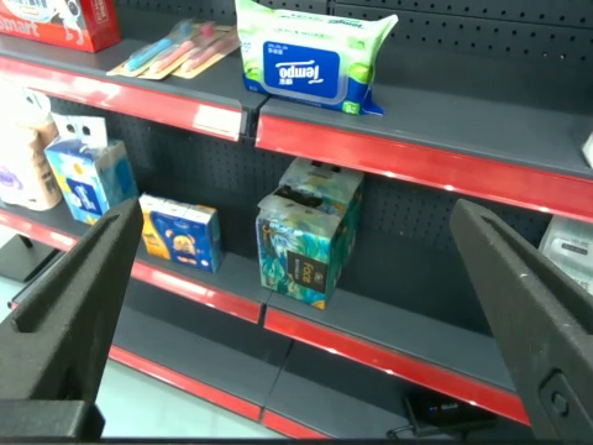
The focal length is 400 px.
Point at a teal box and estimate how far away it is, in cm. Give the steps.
Position in the image: (92, 171)
Edges: (61, 187), (127, 158)
Apparent size = √((127 - 61)² + (187 - 158)²) = 72 px
Real size ≈ 14.6 cm
Distance from the camera = focal length · real size / apparent size = 400 · 14.6 / 72 = 81.1 cm
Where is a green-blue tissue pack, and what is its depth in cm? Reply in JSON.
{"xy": [309, 51], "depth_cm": 43.7}
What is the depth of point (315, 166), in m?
0.713
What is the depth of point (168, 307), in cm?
107.8
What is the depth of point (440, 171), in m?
0.419
